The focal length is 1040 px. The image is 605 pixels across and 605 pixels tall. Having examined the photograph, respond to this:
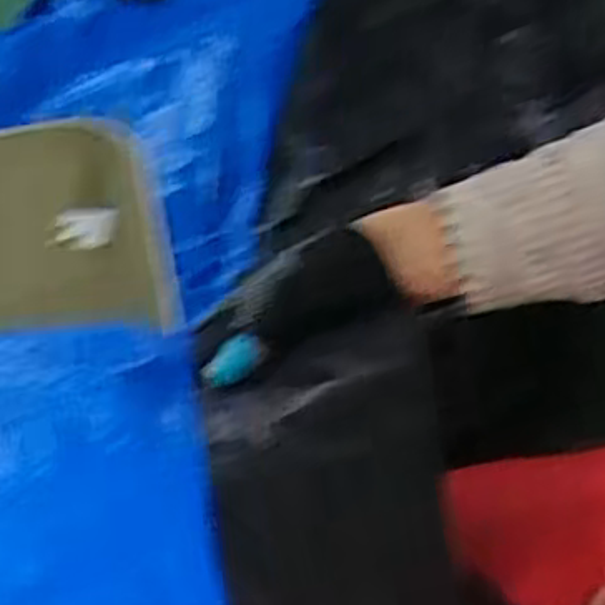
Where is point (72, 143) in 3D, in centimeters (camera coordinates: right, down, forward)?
(-15.6, -10.8, 69.7)

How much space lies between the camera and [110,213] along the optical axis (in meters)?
0.660

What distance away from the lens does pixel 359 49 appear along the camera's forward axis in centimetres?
138.3

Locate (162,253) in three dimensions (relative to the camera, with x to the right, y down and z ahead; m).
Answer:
(-0.091, -0.032, 0.668)

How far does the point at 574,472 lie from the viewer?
0.609m

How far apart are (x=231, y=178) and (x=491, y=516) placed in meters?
0.725

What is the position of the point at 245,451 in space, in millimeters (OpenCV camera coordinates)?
(-26, 65, 459)

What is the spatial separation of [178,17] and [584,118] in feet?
2.028

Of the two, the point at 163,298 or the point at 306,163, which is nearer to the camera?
the point at 163,298

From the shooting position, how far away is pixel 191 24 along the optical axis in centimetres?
147.9

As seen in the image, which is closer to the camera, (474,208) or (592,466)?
(474,208)

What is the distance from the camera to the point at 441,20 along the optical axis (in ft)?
4.521

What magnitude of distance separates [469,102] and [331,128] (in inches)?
6.59

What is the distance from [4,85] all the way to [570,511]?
109.5cm

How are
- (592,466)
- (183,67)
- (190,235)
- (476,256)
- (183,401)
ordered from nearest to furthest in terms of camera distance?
(183,401), (476,256), (592,466), (190,235), (183,67)

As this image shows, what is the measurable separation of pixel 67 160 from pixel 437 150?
0.601 metres

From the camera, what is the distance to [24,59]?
1444 mm

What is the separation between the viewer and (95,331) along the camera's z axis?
0.526 metres

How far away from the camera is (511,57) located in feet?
4.139

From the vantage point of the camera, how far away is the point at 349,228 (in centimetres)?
56.4

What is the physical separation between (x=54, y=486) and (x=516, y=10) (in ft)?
3.423

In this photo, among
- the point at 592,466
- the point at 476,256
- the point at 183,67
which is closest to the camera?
the point at 476,256

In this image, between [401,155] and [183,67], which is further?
[183,67]
